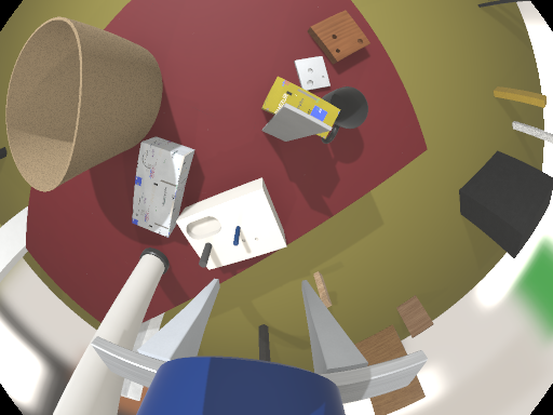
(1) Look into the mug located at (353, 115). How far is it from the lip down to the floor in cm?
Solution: 8.0 centimeters
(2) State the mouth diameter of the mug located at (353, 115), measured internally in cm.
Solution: 6.9 centimeters
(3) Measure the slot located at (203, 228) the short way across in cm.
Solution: 4.4 centimeters
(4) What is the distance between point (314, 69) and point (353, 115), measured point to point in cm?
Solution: 11.4 centimeters
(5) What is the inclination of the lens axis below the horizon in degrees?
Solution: 63°
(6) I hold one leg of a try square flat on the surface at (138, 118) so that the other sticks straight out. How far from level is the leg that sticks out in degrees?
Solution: 1°
